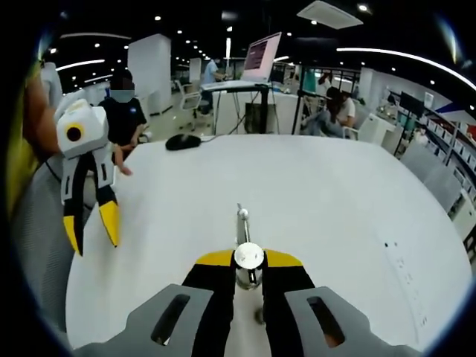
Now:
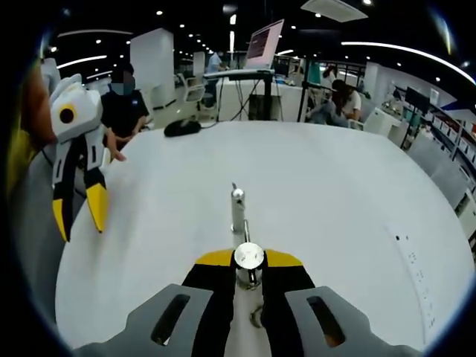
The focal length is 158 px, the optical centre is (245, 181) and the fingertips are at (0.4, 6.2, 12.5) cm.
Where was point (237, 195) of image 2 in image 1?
[242, 214]
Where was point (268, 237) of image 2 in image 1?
[269, 240]
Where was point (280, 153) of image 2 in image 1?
[277, 168]
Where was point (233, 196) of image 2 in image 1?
[239, 215]
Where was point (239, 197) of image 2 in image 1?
[243, 216]
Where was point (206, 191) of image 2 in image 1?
[210, 205]
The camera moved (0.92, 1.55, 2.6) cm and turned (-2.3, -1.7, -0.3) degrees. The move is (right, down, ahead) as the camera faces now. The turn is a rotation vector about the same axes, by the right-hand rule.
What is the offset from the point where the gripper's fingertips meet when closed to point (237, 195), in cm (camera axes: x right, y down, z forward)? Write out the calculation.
Match in image 1: (242, 214)
Lens distortion: too large to triangulate
Depth: about 14.9 cm
Right of the camera = (x - centre x) * depth / focal length = (237 - 245) * 14.9 / 158 = -0.8 cm
Down from the camera = (y - centre y) * depth / focal length = (195 - 181) * 14.9 / 158 = 1.3 cm
From the fingertips = (right, down, depth) - fingertips = (-0.8, 1.3, 14.9) - (0.4, 6.2, 12.5) = (-1.2, -4.9, 2.4) cm
Is that point where the fingertips would close? no
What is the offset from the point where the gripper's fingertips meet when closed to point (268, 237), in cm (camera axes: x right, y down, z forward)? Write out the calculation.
Match in image 1: (269, 240)
Lens distortion: small
Without the rotation = (269, 240) rotated by (2.3, 1.7, 0.3) degrees = (273, 233)
Disparity in x = 273 - 268 = 5 px, too small to triangulate
Depth: about 18.3 cm
Right of the camera: about 2.9 cm
Down from the camera: about 6.8 cm
From the fingertips = (right, down, depth) - fingertips = (2.9, 6.8, 18.3) - (0.4, 6.2, 12.5) = (2.5, 0.6, 5.8) cm
Is that point where the fingertips would close? no
